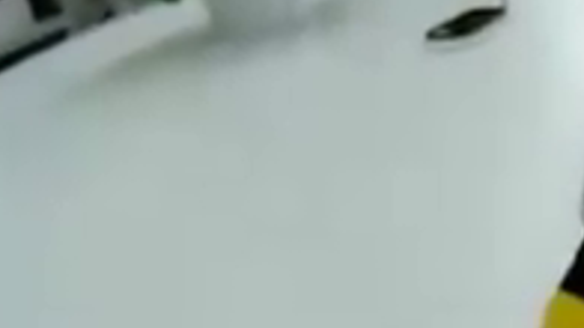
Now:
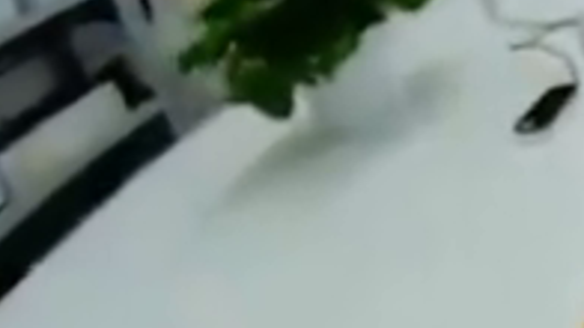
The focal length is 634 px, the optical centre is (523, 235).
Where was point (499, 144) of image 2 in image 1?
[411, 50]
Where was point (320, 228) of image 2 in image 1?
[176, 108]
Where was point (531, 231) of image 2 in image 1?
[429, 125]
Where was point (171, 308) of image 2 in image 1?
out of view
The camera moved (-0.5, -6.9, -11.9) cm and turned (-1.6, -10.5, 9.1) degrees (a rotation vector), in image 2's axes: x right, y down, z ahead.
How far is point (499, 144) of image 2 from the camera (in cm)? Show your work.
Match in image 1: (411, 50)
Lens distortion: too large to triangulate
Depth ≈ 66.2 cm
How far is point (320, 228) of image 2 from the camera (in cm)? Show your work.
Match in image 1: (176, 108)
Lens distortion: too large to triangulate
Depth ≈ 61.2 cm
